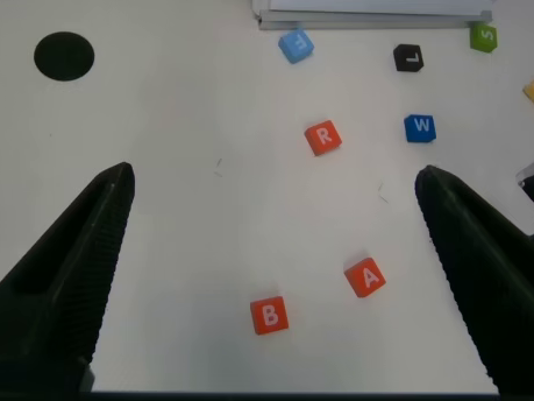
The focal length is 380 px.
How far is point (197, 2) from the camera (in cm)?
43.7
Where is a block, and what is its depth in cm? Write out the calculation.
Location: (364, 276)
Endpoints: (357, 264), (373, 291)
Apparent size = √((373 - 357)² + (291 - 264)²) = 31 px
Physical size ≈ 3.1 cm
Depth = focal length · physical size / apparent size = 380 · 3.1 / 31 = 38.0 cm
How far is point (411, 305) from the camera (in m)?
0.393
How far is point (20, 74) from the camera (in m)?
0.374
